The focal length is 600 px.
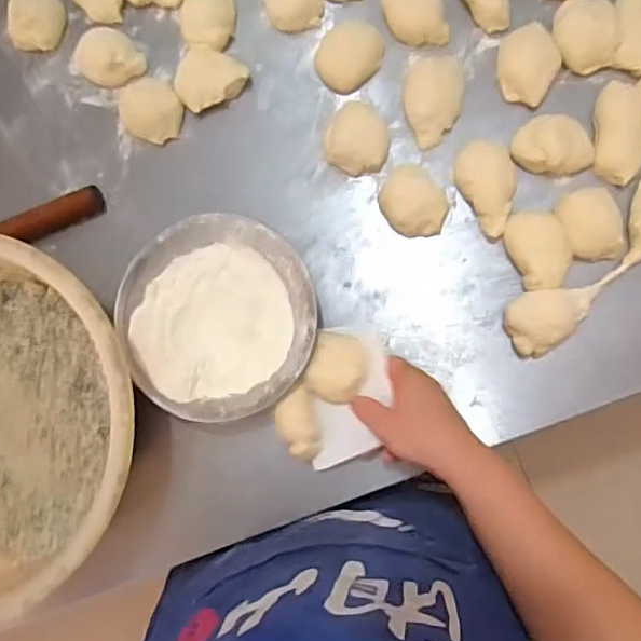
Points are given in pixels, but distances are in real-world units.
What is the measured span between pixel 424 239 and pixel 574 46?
0.734 feet

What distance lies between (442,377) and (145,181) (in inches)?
14.51

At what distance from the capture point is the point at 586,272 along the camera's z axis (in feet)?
1.946

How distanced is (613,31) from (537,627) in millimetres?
508

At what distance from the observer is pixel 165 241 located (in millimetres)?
579

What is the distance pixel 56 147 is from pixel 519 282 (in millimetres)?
502

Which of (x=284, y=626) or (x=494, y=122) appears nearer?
(x=284, y=626)

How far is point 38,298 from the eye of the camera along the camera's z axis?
0.578m

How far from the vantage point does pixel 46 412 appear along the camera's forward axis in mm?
623

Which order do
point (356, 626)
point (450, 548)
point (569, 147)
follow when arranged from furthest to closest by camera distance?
point (569, 147) → point (450, 548) → point (356, 626)

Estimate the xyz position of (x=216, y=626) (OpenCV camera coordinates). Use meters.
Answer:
(-0.070, 0.206, 0.406)

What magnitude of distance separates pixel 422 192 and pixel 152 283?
274mm

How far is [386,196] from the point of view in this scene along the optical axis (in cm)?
57.1

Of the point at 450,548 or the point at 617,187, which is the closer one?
the point at 450,548

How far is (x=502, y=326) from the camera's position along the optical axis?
0.573 m

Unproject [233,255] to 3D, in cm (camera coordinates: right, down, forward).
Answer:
(-8.6, -6.5, 59.6)

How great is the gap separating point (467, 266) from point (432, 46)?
222mm

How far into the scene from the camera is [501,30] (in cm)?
58.0

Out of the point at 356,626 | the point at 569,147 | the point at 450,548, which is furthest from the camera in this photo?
the point at 569,147

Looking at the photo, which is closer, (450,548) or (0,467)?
(450,548)

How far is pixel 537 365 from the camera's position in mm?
563

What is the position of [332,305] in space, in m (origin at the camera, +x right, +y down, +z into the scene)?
(0.012, -0.015, 0.597)

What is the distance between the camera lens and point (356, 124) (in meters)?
0.584
